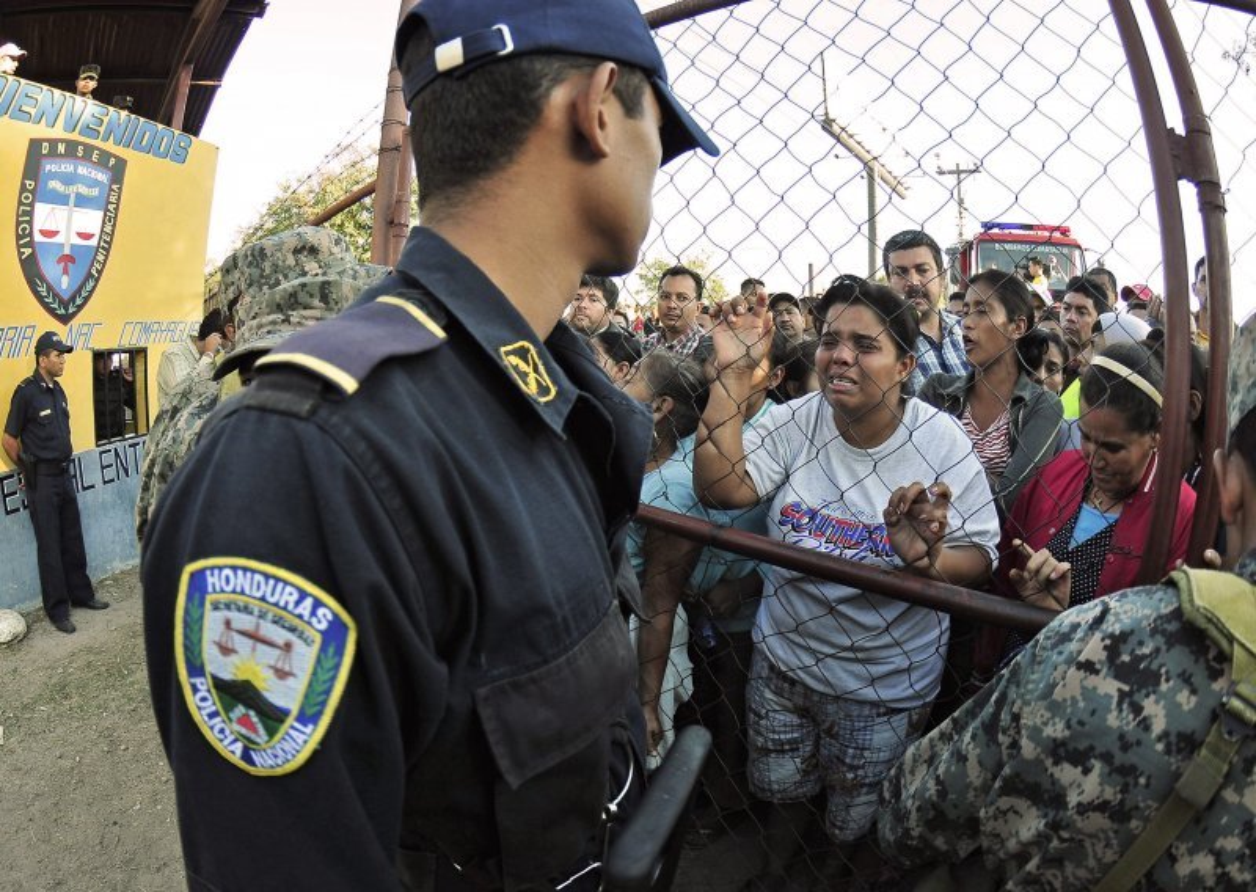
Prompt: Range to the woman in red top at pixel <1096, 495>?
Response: I'd say 2.40 meters.

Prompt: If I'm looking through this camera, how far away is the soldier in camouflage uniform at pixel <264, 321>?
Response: Around 2.60 meters.

